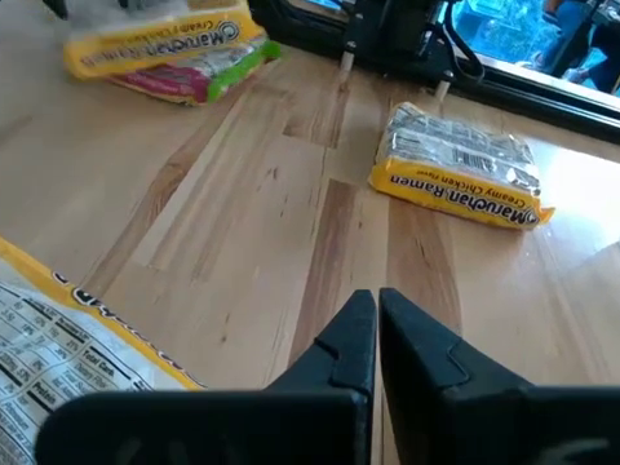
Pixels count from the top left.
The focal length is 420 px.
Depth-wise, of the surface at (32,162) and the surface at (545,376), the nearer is the surface at (545,376).
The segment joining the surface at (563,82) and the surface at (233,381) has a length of 24 inches.
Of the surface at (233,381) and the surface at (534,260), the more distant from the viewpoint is the surface at (534,260).
